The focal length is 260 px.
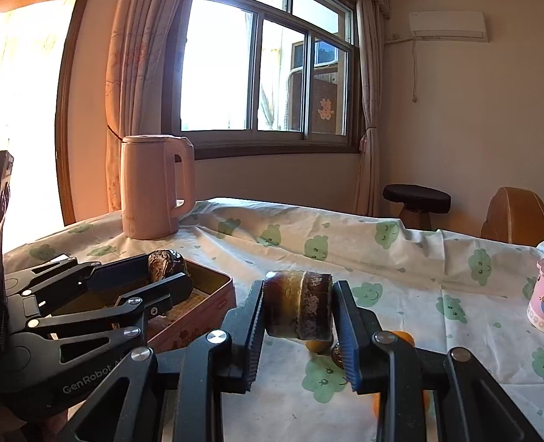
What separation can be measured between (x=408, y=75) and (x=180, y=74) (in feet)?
6.97

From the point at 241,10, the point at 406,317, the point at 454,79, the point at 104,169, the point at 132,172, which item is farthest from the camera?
the point at 454,79

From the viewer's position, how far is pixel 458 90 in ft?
5.47

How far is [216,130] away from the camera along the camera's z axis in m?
1.40

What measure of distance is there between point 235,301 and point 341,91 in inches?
92.51

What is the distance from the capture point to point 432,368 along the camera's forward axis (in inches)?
2.31

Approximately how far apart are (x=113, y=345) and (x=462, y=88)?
8.755ft

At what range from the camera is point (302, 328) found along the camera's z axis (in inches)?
4.03

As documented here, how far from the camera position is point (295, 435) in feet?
0.48

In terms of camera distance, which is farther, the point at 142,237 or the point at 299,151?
the point at 299,151

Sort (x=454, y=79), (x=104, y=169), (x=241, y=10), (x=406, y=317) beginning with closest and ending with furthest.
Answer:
(x=406, y=317)
(x=104, y=169)
(x=241, y=10)
(x=454, y=79)

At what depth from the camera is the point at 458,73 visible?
63.38 inches

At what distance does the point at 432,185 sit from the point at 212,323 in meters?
2.46

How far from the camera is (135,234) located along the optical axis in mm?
503

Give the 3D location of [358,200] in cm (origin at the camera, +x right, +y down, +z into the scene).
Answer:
(82.1, -20.1, 235.1)

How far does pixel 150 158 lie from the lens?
47.1 centimetres

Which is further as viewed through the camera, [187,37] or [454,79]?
[454,79]

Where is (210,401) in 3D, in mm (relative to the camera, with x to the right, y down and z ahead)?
(-17, 45, 51)

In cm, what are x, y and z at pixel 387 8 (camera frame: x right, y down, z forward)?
(113.7, -226.3, 181.3)

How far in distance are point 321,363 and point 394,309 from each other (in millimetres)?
134

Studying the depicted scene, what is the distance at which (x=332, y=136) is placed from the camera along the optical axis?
211.9cm

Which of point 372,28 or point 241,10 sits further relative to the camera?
point 372,28

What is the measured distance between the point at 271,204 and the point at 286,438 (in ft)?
1.44
